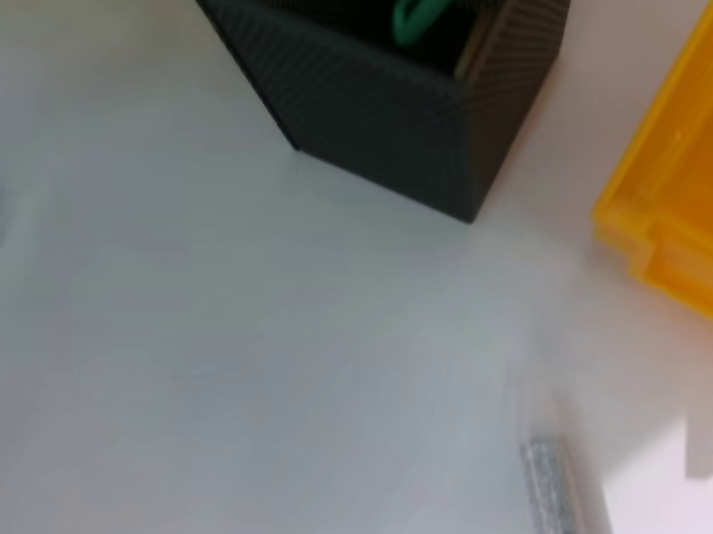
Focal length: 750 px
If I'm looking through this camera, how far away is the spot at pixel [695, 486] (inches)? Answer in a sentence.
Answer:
From where the picture was taken, the spot at pixel [695, 486] is about 8.8 in away.
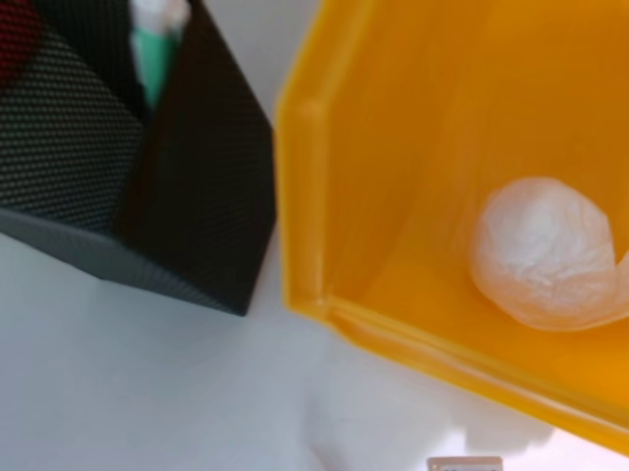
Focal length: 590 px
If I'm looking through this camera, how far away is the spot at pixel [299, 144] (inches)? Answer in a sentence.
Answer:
From where the picture was taken, the spot at pixel [299, 144] is about 5.5 in away.
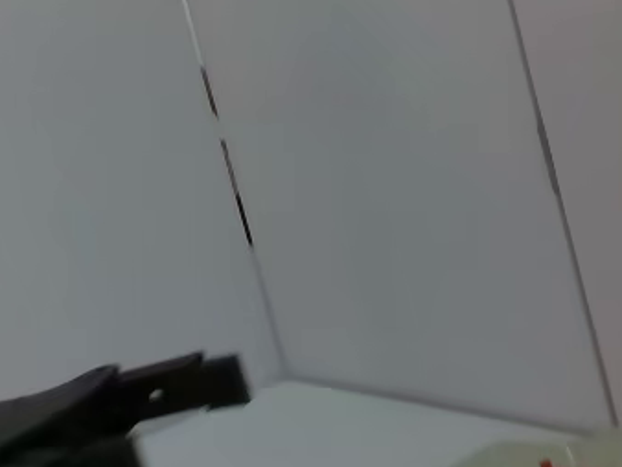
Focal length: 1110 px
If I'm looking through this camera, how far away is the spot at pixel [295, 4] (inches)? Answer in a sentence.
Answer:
From where the picture was taken, the spot at pixel [295, 4] is about 34.8 in away.
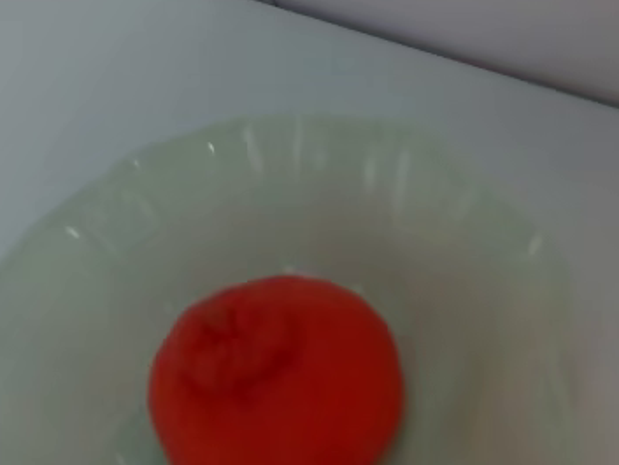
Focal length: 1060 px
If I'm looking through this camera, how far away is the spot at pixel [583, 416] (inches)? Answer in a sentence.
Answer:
From where the picture was taken, the spot at pixel [583, 416] is about 13.8 in away.
